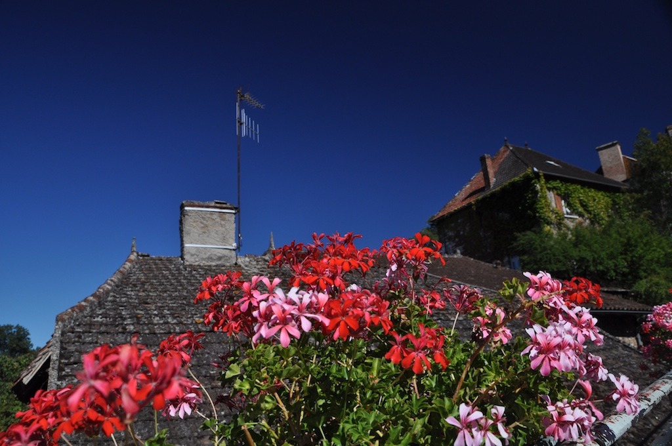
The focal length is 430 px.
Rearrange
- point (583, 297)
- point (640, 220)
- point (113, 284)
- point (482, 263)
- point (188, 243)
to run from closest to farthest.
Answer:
point (583, 297), point (113, 284), point (188, 243), point (482, 263), point (640, 220)

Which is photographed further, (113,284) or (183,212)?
(183,212)

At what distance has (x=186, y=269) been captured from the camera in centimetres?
850

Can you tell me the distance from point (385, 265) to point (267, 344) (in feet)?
2.98

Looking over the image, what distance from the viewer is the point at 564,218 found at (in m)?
23.4

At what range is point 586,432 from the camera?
1.38m

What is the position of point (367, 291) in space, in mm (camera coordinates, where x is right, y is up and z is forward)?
(128, -283, 1751)

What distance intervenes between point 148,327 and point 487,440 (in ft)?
18.8

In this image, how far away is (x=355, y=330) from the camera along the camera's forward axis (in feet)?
4.52

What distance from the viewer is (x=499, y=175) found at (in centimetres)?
2617

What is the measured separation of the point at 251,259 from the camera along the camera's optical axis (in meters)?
9.62

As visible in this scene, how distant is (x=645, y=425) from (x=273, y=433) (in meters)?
6.24

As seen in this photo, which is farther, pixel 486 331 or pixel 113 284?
pixel 113 284

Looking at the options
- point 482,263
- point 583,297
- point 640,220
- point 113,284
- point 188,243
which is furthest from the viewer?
point 640,220

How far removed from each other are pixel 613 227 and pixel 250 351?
2465 centimetres

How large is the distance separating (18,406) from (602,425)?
66.3 feet

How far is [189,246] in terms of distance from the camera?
890 centimetres

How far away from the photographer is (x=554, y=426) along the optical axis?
142cm

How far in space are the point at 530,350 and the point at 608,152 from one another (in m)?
38.6

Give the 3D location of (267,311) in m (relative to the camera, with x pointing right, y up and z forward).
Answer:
(-0.24, -0.31, 1.47)

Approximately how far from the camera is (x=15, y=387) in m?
6.99

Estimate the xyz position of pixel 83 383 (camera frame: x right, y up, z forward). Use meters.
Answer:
(-0.53, -0.33, 0.88)

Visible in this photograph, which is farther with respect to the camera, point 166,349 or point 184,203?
point 184,203
